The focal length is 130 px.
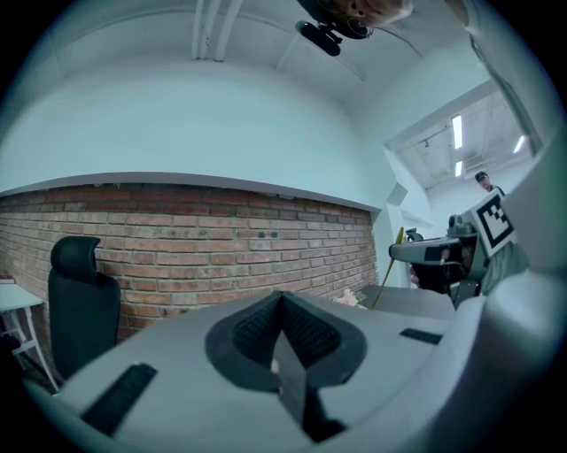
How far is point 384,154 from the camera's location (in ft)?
3.40

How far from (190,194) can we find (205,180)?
0.391 ft

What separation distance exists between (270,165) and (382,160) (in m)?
1.17

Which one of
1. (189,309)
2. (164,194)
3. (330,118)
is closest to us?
(189,309)

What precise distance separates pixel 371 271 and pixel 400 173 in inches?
42.18

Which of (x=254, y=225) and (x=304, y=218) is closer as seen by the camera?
(x=254, y=225)

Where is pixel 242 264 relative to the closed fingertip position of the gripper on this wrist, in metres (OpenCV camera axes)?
(-0.202, 0.124, 0.492)

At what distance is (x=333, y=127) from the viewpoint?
1.04 metres

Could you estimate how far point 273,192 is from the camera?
0.70 meters

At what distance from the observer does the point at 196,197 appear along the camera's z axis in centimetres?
56.6

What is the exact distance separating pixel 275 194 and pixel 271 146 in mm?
270

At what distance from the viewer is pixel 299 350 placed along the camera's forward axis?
0.07m

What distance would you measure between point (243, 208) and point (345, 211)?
805 mm

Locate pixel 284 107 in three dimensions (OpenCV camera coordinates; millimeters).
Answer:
(10, -897, 807)

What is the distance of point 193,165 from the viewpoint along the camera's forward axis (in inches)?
18.19

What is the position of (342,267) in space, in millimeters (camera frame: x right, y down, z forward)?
(418, 292, 882)

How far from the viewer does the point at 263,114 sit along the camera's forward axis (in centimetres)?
69.3

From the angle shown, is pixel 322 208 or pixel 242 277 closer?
pixel 242 277

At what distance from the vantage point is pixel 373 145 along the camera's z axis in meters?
1.13

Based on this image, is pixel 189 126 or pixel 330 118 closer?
pixel 189 126

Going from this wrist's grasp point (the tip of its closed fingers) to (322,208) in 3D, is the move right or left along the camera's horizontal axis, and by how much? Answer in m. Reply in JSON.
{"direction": "right", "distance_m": 0.262}

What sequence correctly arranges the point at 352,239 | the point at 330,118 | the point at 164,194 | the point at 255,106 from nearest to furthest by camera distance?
the point at 164,194
the point at 255,106
the point at 352,239
the point at 330,118

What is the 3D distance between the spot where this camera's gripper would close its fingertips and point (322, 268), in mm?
760

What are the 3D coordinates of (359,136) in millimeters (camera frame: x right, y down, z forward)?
(911, -1085, 1302)

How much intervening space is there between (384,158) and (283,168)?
3.631 ft

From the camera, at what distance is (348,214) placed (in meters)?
1.03

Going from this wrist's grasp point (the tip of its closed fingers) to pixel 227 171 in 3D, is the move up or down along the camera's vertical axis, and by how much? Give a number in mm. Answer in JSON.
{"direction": "up", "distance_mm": 292}
